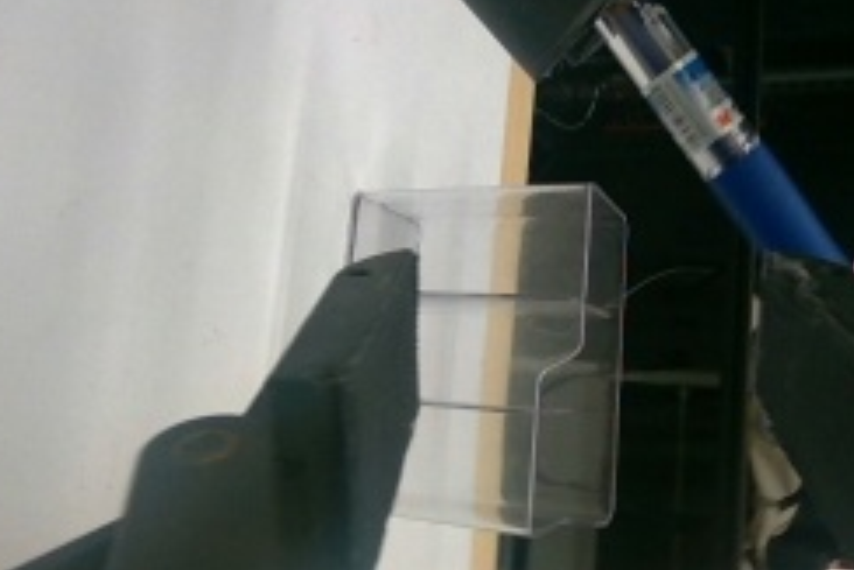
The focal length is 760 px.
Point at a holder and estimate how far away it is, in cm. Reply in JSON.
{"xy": [505, 354], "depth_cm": 28.0}
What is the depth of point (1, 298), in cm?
17.6
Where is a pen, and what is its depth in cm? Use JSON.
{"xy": [708, 131], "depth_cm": 13.6}
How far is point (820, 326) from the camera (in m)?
0.082
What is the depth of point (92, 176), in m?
0.198
